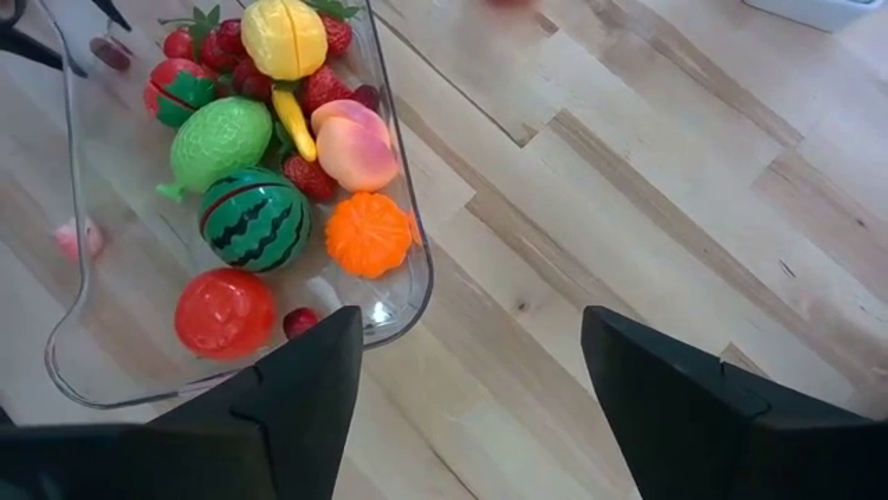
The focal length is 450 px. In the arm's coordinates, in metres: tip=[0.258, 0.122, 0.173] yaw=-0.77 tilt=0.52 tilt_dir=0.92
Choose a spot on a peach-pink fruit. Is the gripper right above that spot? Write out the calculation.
Peach-pink fruit: pixel (355, 146)
Going straight down, the gripper lands at: (478, 321)
Gap right in the picture ≈ -0.073 m
Gap up in the picture ≈ 0.102 m
Picture right, in the arm's axes = (cos(yaw), sin(yaw)) = (cos(-0.77), sin(-0.77)) = (0.718, -0.696)
Picture up, in the arm's axes = (-sin(yaw), cos(yaw)) = (0.696, 0.718)
Move = gap right · picture right + gap up · picture up = -0.073 · (0.718, -0.696) + 0.102 · (0.696, 0.718) = (0.019, 0.124) m
New position = tip + move = (0.258, 0.122) + (0.019, 0.124) = (0.277, 0.246) m
Distance to move = √(0.019² + 0.124²) = 0.125 m
Lined up (within 0.02 m)? 0.125 ≥ 0.02, so no
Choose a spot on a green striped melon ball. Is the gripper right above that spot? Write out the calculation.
Green striped melon ball: pixel (255, 220)
Going straight down, the gripper lands at: (478, 321)
Gap right in the picture ≈ -0.120 m
Gap up in the picture ≈ 0.053 m
Picture right, in the arm's axes = (cos(yaw), sin(yaw)) = (cos(-0.77), sin(-0.77)) = (0.718, -0.696)
Picture up, in the arm's axes = (-sin(yaw), cos(yaw)) = (0.696, 0.718)
Move = gap right · picture right + gap up · picture up = -0.120 · (0.718, -0.696) + 0.053 · (0.696, 0.718) = (-0.049, 0.122) m
New position = tip + move = (0.258, 0.122) + (-0.049, 0.122) = (0.209, 0.244) m
Distance to move = √((-0.049)² + 0.122²) = 0.131 m
Lined up (within 0.02 m)? 0.131 ≥ 0.02, so no
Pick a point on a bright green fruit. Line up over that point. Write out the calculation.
Bright green fruit: pixel (219, 136)
Going straight down, the gripper lands at: (478, 321)
Gap right in the picture ≈ -0.153 m
Gap up in the picture ≈ 0.107 m
Picture right, in the arm's axes = (cos(yaw), sin(yaw)) = (cos(-0.77), sin(-0.77)) = (0.718, -0.696)
Picture up, in the arm's axes = (-sin(yaw), cos(yaw)) = (0.696, 0.718)
Move = gap right · picture right + gap up · picture up = -0.153 · (0.718, -0.696) + 0.107 · (0.696, 0.718) = (-0.035, 0.183) m
New position = tip + move = (0.258, 0.122) + (-0.035, 0.183) = (0.223, 0.305) m
Distance to move = √((-0.035)² + 0.183²) = 0.186 m
Lined up before moving (within 0.02 m)? 0.186 ≥ 0.02, so no
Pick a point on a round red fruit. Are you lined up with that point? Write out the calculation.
Round red fruit: pixel (224, 313)
Going straight down, the gripper lands at: (478, 321)
Gap right in the picture ≈ -0.141 m
Gap up in the picture ≈ 0.004 m
Picture right, in the arm's axes = (cos(yaw), sin(yaw)) = (cos(-0.77), sin(-0.77)) = (0.718, -0.696)
Picture up, in the arm's axes = (-sin(yaw), cos(yaw)) = (0.696, 0.718)
Move = gap right · picture right + gap up · picture up = -0.141 · (0.718, -0.696) + 0.004 · (0.696, 0.718) = (-0.098, 0.101) m
New position = tip + move = (0.258, 0.122) + (-0.098, 0.101) = (0.160, 0.223) m
Distance to move = √((-0.098)² + 0.101²) = 0.141 m
Lined up (within 0.02 m)? 0.141 ≥ 0.02, so no
